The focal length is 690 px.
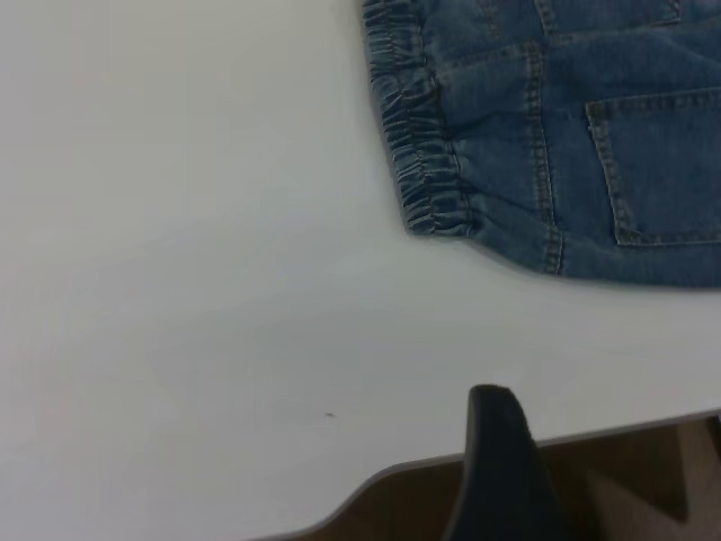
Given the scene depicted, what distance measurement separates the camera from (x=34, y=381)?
404mm

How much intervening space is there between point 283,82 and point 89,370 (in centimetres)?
25.0

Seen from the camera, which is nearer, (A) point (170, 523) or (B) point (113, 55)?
(A) point (170, 523)

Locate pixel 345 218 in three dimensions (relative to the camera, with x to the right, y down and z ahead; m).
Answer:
(-0.016, -0.041, 0.463)

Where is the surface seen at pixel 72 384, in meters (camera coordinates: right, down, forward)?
(-0.171, 0.062, 0.402)

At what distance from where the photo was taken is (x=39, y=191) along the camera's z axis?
1.546 ft

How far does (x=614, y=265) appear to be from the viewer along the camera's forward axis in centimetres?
43.1

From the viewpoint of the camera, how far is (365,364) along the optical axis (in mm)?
408

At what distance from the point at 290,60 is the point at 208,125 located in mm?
84

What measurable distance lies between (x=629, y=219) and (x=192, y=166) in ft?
0.970

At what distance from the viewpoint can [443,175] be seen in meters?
0.450

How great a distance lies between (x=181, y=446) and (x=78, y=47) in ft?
1.091

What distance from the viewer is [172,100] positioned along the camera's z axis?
20.04 inches

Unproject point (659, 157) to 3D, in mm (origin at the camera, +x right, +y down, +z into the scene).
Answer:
(197, -82, 471)

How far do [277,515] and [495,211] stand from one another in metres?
0.226

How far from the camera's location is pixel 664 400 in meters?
0.394

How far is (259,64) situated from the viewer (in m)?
0.526

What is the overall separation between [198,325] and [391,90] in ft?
0.699

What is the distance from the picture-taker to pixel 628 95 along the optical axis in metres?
0.486
